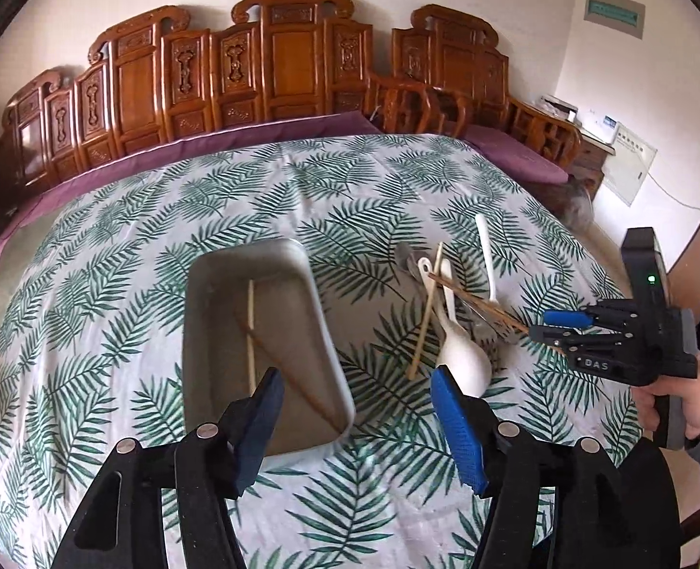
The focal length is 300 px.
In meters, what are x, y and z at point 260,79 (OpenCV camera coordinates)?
(-0.381, -0.869, 0.996)

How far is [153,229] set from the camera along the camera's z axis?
0.398 metres

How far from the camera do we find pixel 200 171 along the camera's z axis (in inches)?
20.98

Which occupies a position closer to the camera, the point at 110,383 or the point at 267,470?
the point at 267,470

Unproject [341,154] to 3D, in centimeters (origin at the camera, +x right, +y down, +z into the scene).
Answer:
(-1.9, -27.6, 59.0)

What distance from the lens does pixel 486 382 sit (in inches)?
9.64

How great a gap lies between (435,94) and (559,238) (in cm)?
56.7

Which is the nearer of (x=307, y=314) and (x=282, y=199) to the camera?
(x=307, y=314)

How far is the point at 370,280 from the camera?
34.5 centimetres

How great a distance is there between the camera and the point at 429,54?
3.559ft

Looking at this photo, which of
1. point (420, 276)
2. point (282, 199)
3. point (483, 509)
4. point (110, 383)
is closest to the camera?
point (483, 509)

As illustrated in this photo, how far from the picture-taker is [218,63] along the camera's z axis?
2.954ft

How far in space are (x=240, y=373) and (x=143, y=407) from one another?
0.110 meters

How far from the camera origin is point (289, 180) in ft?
1.643

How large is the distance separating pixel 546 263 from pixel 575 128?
3.569 feet

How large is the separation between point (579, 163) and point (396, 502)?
1755 mm

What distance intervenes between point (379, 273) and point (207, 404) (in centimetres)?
23.7

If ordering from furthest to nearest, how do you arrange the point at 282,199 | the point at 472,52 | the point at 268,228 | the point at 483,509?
the point at 472,52
the point at 282,199
the point at 268,228
the point at 483,509

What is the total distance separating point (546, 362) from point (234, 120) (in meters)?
1.335

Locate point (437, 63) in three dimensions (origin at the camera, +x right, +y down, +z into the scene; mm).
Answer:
(419, -1093, 1119)

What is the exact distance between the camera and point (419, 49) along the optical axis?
106.7cm

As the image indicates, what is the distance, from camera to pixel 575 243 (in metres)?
0.450

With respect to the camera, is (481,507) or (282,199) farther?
(282,199)
